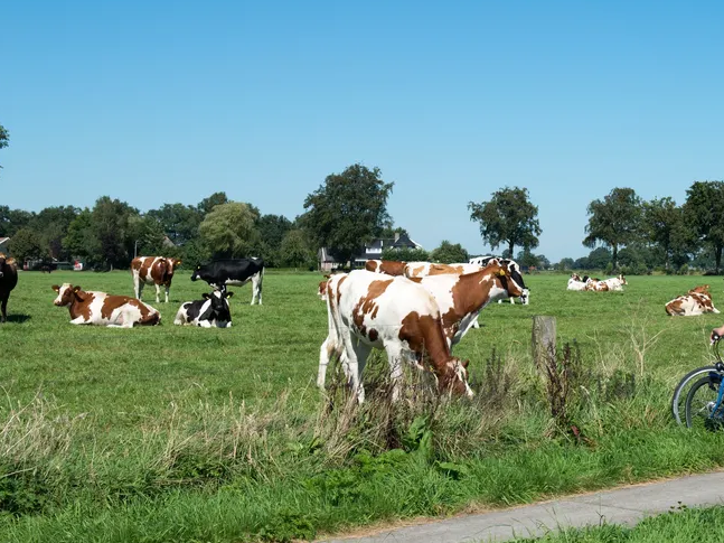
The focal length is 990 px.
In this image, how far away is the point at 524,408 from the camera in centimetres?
1046

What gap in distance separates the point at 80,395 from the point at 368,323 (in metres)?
4.60

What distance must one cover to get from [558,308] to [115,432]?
2665cm

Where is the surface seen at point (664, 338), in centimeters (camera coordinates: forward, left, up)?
(2464, -765, -171)

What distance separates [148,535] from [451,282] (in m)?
9.89

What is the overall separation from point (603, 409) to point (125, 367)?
31.9ft

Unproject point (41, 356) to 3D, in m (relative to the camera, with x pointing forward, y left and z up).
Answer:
(19.19, 6.04, -1.60)

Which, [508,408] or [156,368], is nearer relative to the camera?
[508,408]

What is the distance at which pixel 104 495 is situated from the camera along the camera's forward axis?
7671 mm

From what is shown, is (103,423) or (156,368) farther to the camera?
(156,368)

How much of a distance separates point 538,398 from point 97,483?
16.4 feet

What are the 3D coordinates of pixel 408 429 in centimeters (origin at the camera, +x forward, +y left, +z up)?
(918, -44, -146)

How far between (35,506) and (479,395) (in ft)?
15.0

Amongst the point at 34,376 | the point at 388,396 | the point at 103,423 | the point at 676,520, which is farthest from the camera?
the point at 34,376

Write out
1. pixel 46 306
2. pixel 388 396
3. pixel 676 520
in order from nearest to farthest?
pixel 676 520 → pixel 388 396 → pixel 46 306

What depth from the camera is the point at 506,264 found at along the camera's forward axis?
20.9m

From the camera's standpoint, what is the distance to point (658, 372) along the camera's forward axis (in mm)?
12266

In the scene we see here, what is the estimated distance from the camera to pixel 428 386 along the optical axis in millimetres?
9744

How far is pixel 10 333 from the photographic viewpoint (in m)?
23.4

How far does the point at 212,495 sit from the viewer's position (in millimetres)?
7819

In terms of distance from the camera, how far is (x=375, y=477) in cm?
826

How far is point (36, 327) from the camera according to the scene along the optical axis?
25.1 meters

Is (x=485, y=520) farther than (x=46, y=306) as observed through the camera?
No
